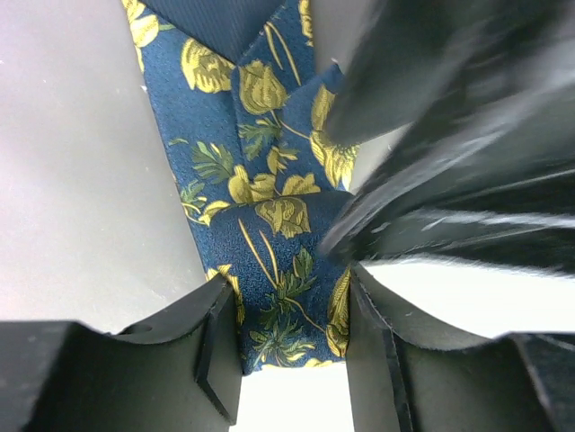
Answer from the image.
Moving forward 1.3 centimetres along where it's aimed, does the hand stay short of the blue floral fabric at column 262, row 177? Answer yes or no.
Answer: Yes.
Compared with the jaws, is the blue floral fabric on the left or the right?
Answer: Left.
